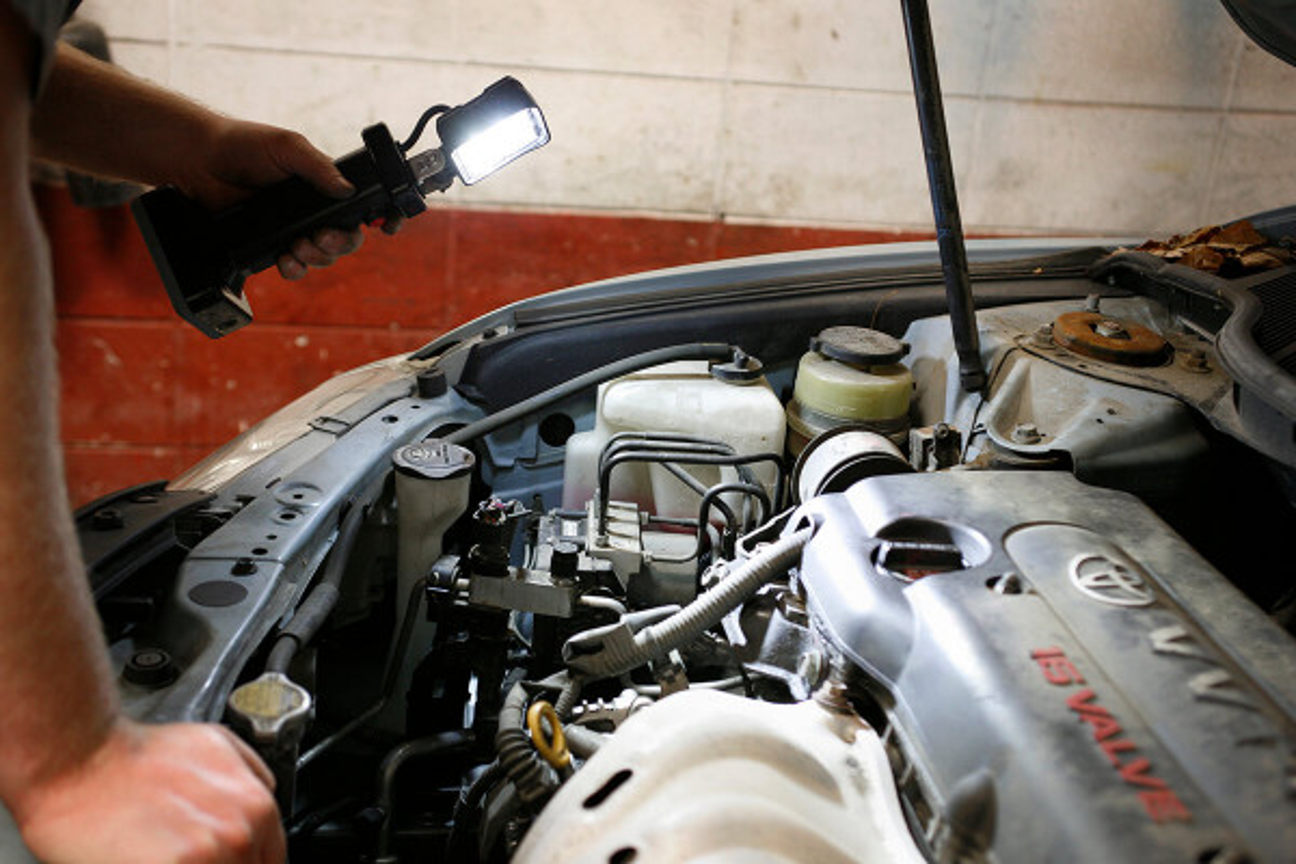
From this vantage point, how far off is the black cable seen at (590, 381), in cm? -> 116.3cm.
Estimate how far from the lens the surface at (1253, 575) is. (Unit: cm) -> Around 95.0cm.
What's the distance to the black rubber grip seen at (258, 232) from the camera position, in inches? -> About 40.1in.
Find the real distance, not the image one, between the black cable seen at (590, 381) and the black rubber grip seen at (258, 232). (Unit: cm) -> Looks like 27.3cm.
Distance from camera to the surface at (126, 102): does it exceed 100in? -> no
